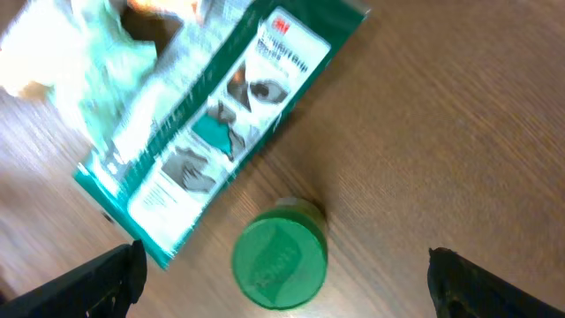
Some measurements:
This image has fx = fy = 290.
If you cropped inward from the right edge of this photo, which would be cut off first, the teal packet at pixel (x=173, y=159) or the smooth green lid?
the smooth green lid
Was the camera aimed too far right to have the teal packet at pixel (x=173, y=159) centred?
yes
